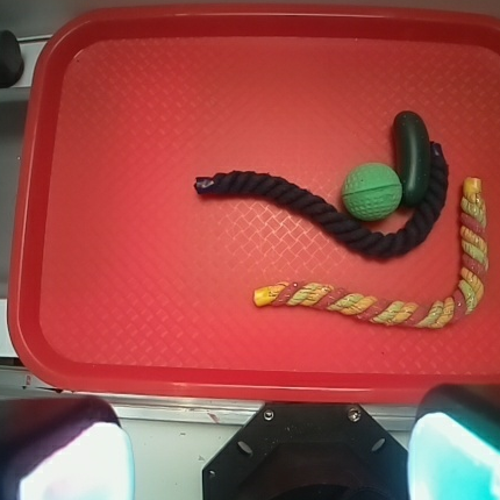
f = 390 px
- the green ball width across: 4.1 cm
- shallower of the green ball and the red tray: the green ball
